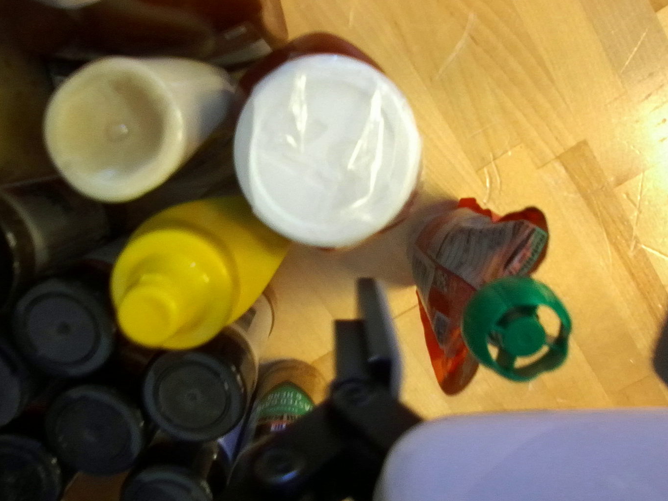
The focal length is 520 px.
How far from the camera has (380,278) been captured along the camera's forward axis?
30.6 cm

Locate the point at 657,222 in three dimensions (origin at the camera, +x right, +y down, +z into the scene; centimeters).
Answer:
(17.9, -1.5, 29.8)

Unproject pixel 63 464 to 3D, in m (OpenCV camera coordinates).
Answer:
(-0.117, 0.093, 0.217)

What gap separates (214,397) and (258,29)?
17.6cm

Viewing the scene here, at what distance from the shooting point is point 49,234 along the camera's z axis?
0.22 meters

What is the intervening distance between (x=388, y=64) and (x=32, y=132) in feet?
0.58

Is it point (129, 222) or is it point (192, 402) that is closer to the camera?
point (192, 402)

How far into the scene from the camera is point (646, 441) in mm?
78

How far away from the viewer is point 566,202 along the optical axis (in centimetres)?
29.6

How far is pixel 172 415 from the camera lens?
20.8 cm

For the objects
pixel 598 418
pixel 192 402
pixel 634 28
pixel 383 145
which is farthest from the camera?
pixel 634 28

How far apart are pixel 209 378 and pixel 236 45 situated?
0.518 ft

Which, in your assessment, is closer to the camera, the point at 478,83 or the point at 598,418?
the point at 598,418

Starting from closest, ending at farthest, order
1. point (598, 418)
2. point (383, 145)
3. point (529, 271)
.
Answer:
point (598, 418) → point (383, 145) → point (529, 271)

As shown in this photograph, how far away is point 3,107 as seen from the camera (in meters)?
0.16

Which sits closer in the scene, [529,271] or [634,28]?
[529,271]

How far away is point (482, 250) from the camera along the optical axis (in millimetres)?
203

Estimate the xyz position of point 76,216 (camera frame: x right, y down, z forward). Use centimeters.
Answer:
(-12.1, -1.6, 24.1)

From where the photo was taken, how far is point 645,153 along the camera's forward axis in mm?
290

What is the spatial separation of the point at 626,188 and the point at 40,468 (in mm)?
322

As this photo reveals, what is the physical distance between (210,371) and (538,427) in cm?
14.7

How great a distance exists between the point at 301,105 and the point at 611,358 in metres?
0.27

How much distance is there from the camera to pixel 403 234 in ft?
0.98
